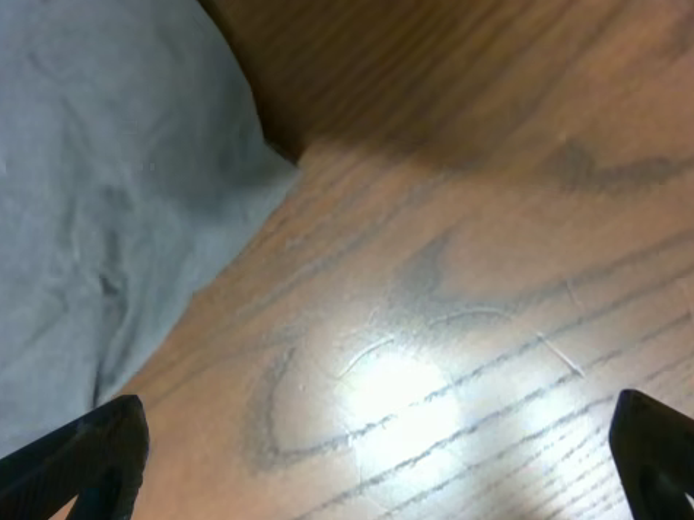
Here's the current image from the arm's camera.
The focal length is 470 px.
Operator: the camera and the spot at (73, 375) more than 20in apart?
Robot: no
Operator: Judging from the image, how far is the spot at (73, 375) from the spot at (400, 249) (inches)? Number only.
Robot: 5.9
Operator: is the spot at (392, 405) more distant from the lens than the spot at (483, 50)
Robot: yes
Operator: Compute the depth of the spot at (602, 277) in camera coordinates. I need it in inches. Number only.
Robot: 6.7
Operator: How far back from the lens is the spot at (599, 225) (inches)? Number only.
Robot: 6.6
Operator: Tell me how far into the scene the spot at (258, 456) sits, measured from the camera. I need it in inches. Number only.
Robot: 8.1
